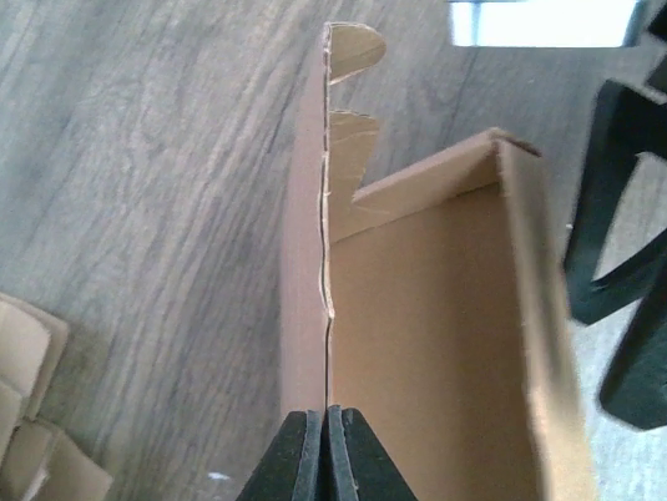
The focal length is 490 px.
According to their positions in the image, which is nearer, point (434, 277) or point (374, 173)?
point (434, 277)

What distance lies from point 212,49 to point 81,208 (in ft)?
0.46

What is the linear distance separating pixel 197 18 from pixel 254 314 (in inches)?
8.60

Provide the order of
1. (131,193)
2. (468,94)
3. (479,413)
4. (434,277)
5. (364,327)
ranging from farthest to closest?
(131,193) → (468,94) → (364,327) → (434,277) → (479,413)

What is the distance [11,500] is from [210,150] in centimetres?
23.3

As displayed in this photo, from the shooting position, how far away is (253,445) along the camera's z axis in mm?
258

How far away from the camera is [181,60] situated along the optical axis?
338 millimetres

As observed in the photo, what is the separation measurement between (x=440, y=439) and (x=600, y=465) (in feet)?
0.30

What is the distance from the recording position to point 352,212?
23.4 centimetres

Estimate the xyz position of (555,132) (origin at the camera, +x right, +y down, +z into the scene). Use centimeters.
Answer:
(12.4, -6.6, 27.5)

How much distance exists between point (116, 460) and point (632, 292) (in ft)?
0.88

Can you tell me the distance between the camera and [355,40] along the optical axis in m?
0.13

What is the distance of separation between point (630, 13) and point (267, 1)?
0.944 ft

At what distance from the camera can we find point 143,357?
0.930ft

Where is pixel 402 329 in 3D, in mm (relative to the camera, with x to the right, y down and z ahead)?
(31, 36, 223)

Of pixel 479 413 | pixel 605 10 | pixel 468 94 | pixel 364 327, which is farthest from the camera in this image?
pixel 468 94

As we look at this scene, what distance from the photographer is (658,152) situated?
15.2 cm

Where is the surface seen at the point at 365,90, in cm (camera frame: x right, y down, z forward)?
(2.0, -9.9, 30.5)

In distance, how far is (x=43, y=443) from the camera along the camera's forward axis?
0.27m

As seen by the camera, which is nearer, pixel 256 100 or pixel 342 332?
pixel 342 332

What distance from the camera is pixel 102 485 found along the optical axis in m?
0.24

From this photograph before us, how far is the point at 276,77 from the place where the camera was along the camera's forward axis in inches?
12.57

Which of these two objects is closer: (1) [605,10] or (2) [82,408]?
(1) [605,10]
